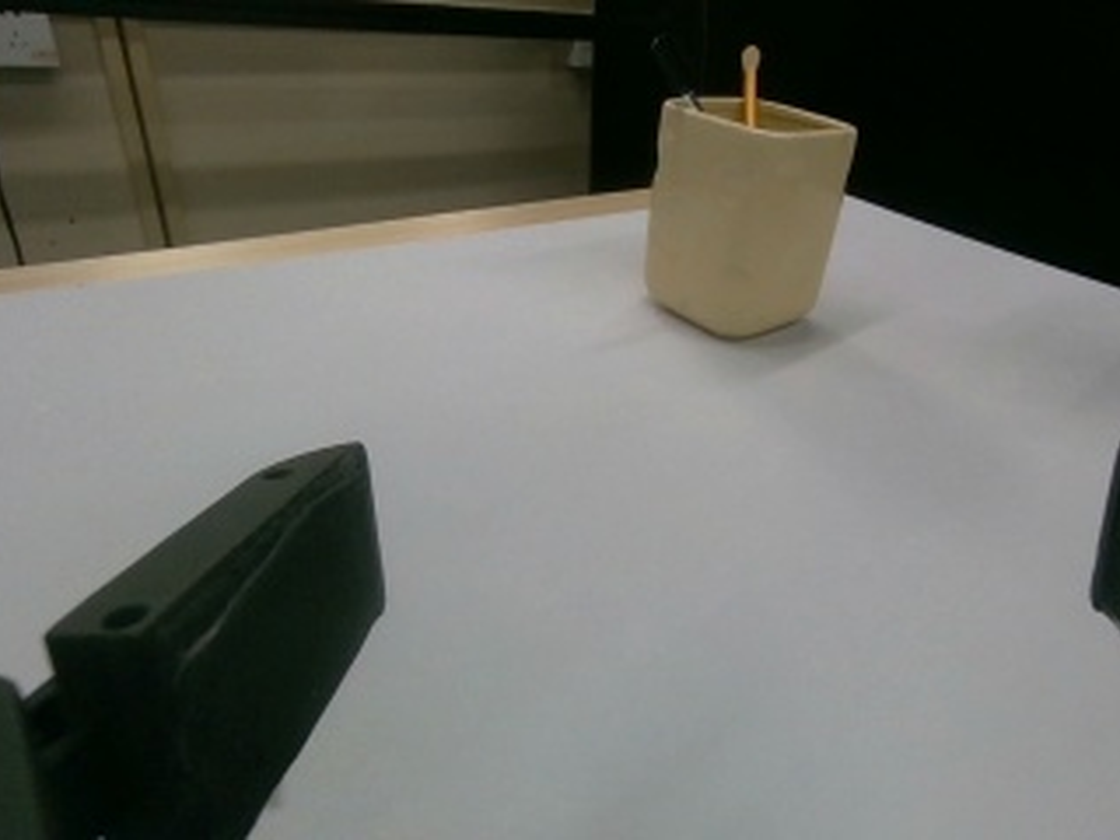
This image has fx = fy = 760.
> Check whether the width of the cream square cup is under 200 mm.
Yes
